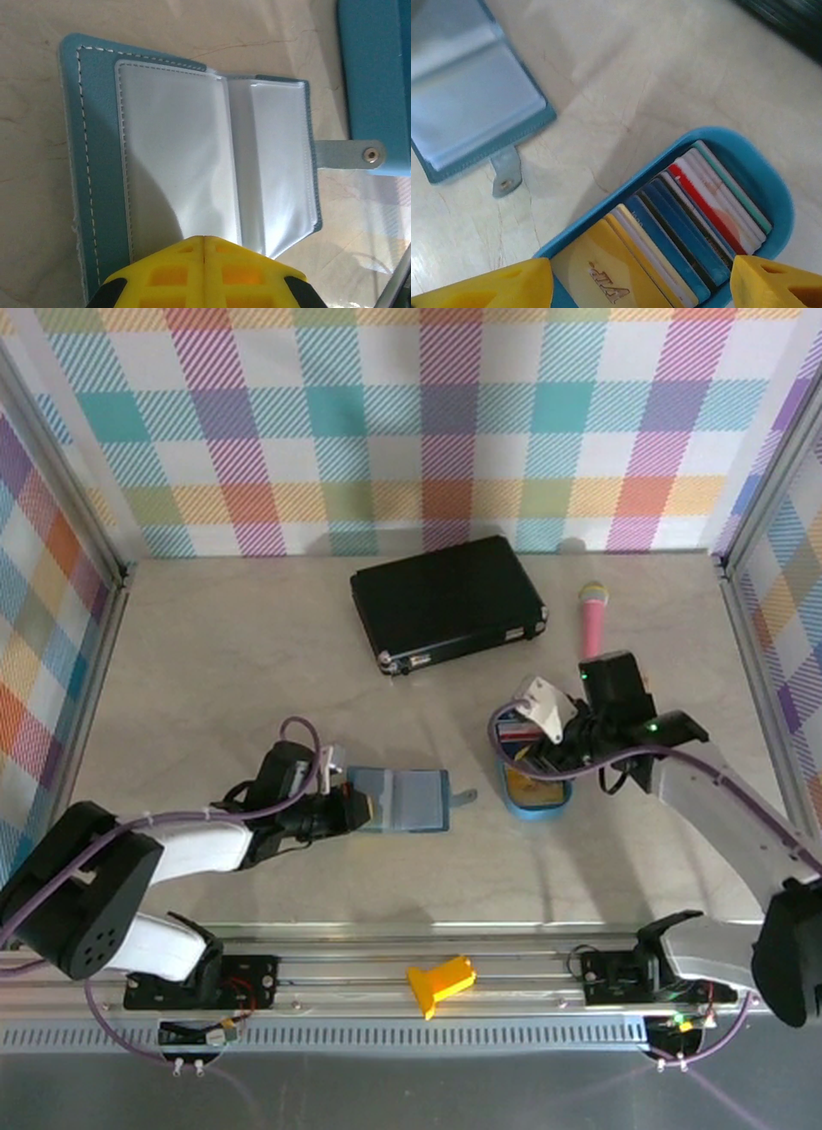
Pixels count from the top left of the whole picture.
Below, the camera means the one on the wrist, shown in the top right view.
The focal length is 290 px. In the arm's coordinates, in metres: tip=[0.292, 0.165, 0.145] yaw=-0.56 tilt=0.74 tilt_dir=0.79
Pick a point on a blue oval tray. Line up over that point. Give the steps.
Blue oval tray: at (773, 200)
Spot straight below the gripper: (608, 257)
Error right in the image ≈ 0.119 m
Error up in the image ≈ 0.038 m
Image right, in the arm's axes = (cos(yaw), sin(yaw)) = (cos(-0.56), sin(-0.56)) = (0.847, -0.531)
Image up, in the arm's axes = (-sin(yaw), cos(yaw)) = (0.531, 0.847)
Move = error right × image right + error up × image up = 0.119 × (0.847, -0.531) + 0.038 × (0.531, 0.847) = (0.121, -0.031) m
Goal = tip + move = (0.292, 0.165) + (0.121, -0.031) = (0.413, 0.134) m
Distance to move = √(0.121² + (-0.031)²) = 0.125 m
Already lined up (within 0.02 m)? 0.125 ≥ 0.02, so no
